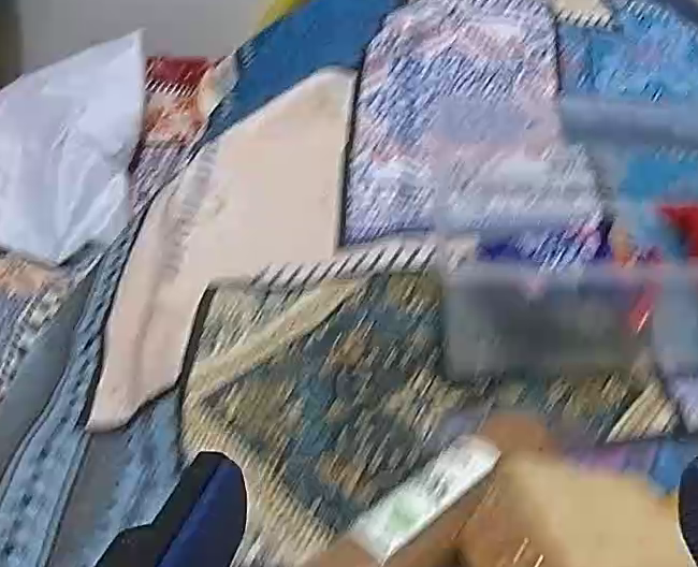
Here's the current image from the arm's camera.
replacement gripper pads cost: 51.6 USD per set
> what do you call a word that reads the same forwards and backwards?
A palindrome
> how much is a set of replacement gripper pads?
51.6 USD per set
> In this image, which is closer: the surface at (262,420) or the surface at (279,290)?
the surface at (262,420)
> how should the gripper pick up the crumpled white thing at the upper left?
Pinch a loose fold gently and lift slowly so it doesn't snag or tear.
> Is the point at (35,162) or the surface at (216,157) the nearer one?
the surface at (216,157)
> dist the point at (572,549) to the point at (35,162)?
819 millimeters
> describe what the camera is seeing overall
A blurry view of a patchwork-style fabric surface with patterned blue, lilac and tan sections. A crumpled white item sits at the upper left, and a tan shape with a white and green label is at the bottom right. Dark gripper tips show along the lower edges.
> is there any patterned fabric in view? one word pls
Yes
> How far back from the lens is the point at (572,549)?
171 millimeters
